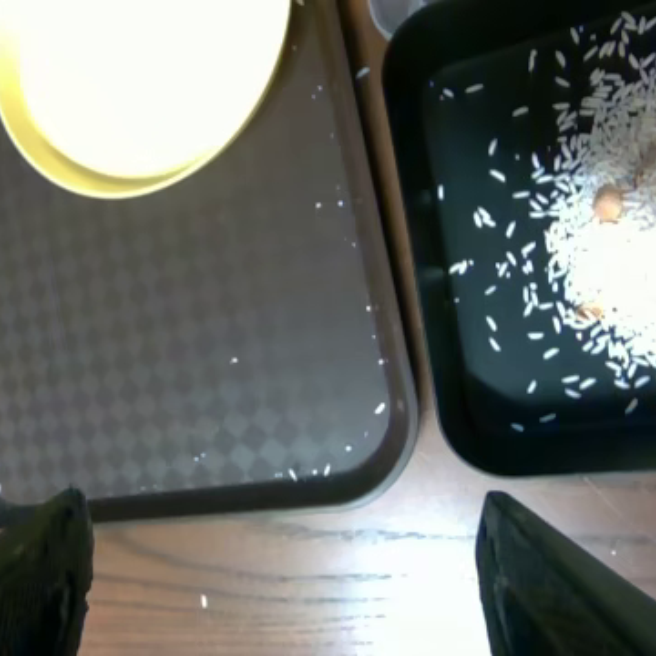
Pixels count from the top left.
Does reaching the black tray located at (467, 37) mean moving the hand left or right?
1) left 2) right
2)
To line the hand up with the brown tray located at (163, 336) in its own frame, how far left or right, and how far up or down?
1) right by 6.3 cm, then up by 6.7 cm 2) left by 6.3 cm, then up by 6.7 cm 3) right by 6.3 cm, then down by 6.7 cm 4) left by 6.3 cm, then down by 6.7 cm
4)
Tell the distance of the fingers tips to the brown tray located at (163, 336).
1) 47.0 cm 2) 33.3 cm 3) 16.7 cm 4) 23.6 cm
4)
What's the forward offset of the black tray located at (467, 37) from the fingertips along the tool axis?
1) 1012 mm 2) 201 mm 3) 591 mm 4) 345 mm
2)
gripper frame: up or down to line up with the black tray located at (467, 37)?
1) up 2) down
1)
